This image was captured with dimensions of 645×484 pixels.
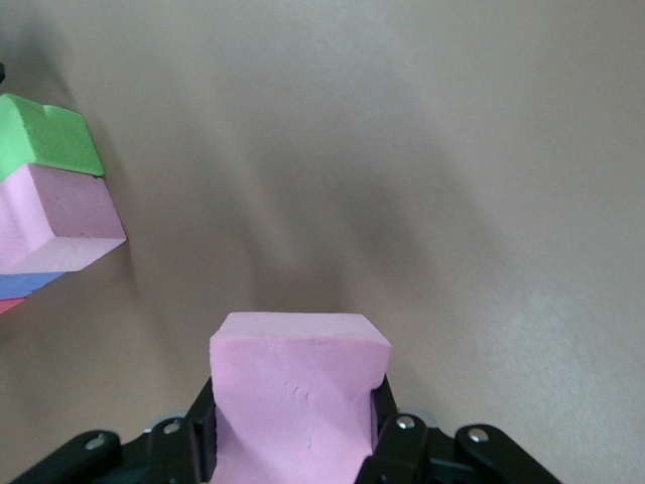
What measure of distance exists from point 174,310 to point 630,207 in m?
0.315

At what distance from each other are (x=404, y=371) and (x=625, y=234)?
15.2cm

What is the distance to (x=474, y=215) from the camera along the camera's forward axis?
0.800ft

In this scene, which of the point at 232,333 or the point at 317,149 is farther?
the point at 317,149

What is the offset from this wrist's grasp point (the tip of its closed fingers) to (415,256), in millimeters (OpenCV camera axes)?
(70, -51, 90)

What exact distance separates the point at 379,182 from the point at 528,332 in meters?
0.131

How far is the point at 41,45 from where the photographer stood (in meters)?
0.359

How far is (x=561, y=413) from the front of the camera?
0.745ft

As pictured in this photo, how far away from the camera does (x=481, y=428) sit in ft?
0.350

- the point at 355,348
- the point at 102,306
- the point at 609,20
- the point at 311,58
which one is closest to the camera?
the point at 355,348

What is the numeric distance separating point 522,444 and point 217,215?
10.07 inches

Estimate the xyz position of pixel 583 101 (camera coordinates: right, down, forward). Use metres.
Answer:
(0.152, -0.084, 0.227)

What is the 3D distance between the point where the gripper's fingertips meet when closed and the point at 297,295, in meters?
0.117

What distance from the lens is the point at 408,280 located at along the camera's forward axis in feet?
0.837

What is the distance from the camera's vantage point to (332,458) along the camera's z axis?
0.433 feet

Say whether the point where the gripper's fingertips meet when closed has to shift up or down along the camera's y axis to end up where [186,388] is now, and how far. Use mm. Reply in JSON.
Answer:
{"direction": "down", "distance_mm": 54}

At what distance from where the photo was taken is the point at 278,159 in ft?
0.934

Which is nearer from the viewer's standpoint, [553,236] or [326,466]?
[326,466]

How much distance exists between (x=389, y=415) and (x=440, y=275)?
0.473ft

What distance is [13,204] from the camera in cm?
27.2

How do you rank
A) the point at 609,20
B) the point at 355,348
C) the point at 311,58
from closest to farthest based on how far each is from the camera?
1. the point at 355,348
2. the point at 609,20
3. the point at 311,58

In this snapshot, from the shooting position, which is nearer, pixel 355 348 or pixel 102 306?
pixel 355 348

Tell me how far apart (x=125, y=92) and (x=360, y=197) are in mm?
226

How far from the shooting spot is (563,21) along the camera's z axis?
0.760 feet

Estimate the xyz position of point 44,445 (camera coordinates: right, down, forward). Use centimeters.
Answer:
(-25.1, 18.1, 34.6)

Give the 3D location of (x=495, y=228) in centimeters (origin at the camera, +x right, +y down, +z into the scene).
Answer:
(10.5, -0.9, 24.0)

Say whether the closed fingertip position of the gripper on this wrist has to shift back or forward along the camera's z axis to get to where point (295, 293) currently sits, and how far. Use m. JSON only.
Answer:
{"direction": "forward", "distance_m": 0.114}
